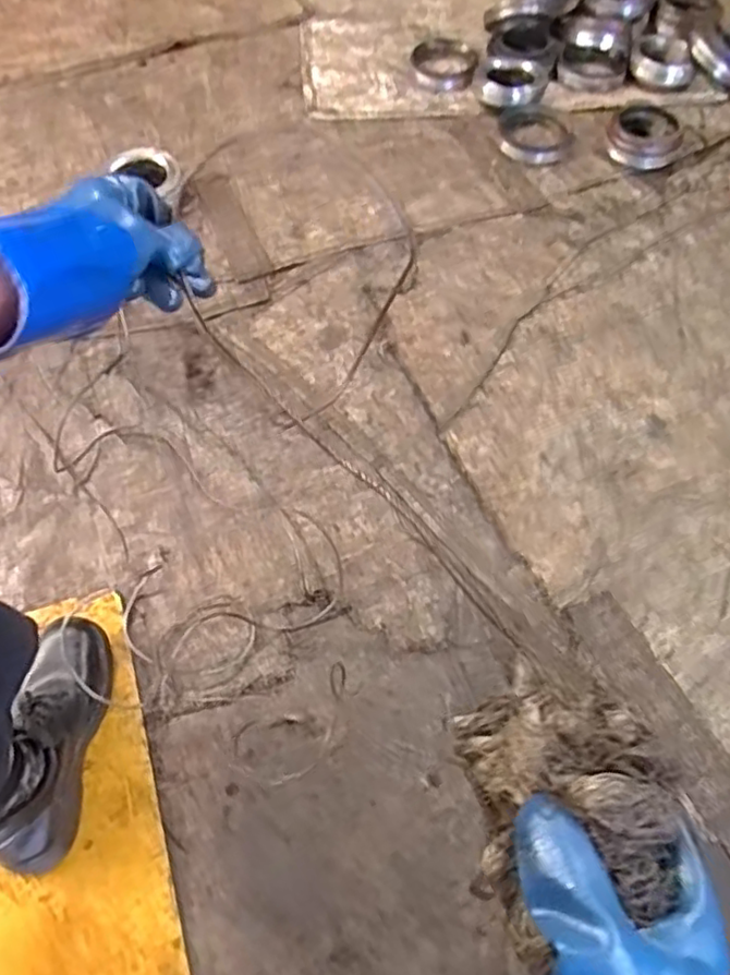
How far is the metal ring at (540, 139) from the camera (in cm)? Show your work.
Edge pixels: (498, 135), (572, 135)
Physical size: about 15.6 cm
Size in the image = 572 - 498 = 74 px
Focal length: about 680 px
Distance = focal length * physical size / size in the image = 680 * 15.6 / 74 = 143.4 cm
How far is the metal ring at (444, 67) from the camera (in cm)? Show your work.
Edge pixels: (410, 63), (478, 63)
Physical size: about 15.5 cm
Size in the image = 478 - 410 = 68 px
Distance = focal length * physical size / size in the image = 680 * 15.5 / 68 = 155.0 cm
